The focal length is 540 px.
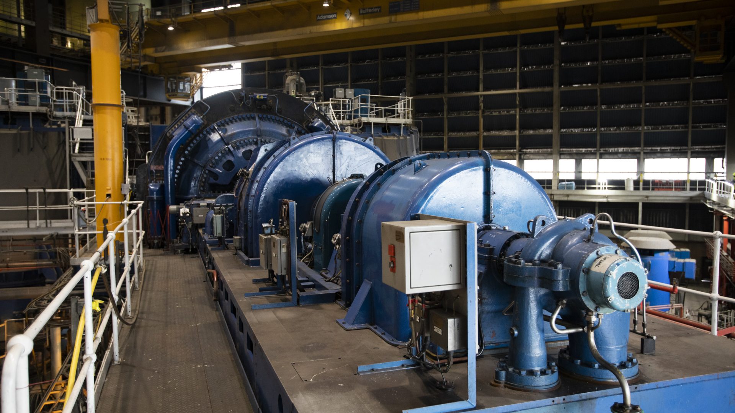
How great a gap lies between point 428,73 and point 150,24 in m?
13.0

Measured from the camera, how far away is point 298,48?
18.4 metres

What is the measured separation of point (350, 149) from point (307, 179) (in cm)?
70

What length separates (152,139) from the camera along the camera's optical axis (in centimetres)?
1576

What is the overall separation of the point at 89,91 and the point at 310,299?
18.0m

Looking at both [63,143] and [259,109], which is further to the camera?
[63,143]

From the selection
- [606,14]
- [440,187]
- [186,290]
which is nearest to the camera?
[440,187]

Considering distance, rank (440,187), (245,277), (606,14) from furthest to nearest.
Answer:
(606,14) > (245,277) > (440,187)

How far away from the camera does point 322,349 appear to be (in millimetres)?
3670

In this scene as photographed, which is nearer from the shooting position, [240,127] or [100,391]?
[100,391]

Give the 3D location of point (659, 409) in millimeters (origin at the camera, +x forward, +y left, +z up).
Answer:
(3004, -1631, -1135)

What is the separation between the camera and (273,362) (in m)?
3.43

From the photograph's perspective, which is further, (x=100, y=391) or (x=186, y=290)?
(x=186, y=290)

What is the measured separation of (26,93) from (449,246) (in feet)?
53.6

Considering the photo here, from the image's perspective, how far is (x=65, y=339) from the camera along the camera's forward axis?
8969mm

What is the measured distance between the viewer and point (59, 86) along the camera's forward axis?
1590 cm

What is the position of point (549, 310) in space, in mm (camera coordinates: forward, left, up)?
(3057, -1031, -590)

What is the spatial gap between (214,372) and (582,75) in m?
22.8

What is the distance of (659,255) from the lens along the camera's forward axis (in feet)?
43.7

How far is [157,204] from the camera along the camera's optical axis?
10.9 metres

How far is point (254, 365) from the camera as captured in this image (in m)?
4.07

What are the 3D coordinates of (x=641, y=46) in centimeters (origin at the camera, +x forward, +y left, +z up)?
(2238, -1138, 666)

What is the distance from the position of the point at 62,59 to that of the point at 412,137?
14797 millimetres
